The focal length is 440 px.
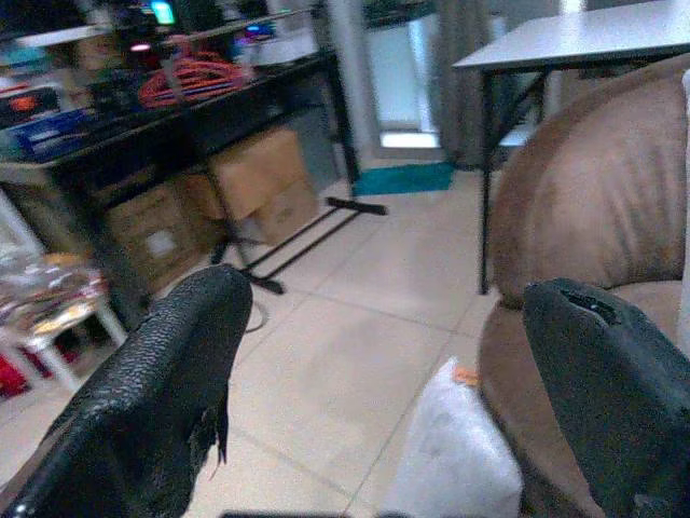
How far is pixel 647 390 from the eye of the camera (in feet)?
0.210

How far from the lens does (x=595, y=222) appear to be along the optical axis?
2.410 feet

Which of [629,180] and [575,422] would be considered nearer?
[575,422]

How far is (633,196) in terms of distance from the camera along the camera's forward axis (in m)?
0.738

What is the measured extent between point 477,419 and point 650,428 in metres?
0.652

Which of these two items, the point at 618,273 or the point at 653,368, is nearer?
the point at 653,368

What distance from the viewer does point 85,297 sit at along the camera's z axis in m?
1.325

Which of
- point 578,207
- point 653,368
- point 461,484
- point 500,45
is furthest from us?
point 500,45

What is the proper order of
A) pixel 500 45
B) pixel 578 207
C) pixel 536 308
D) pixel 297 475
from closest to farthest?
pixel 536 308 < pixel 578 207 < pixel 297 475 < pixel 500 45

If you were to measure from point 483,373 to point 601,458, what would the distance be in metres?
0.692

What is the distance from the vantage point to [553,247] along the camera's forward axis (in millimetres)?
720

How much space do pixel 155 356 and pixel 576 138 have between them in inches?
31.79

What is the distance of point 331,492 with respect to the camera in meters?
0.968

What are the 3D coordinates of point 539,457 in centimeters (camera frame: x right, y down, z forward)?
(25.1, 26.7, 58.6)

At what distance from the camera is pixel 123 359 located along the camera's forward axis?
6.4 centimetres

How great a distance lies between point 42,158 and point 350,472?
3.915 feet

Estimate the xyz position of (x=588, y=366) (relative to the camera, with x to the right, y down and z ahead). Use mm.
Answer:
(41, 19, 76)

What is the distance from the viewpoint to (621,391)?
6.9 cm

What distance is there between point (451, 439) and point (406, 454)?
0.123 m

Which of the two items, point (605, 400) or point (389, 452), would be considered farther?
point (389, 452)

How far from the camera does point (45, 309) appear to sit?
1266mm

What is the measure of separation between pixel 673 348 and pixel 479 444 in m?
0.619

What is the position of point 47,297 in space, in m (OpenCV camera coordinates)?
(-0.883, 0.115, 1.263)
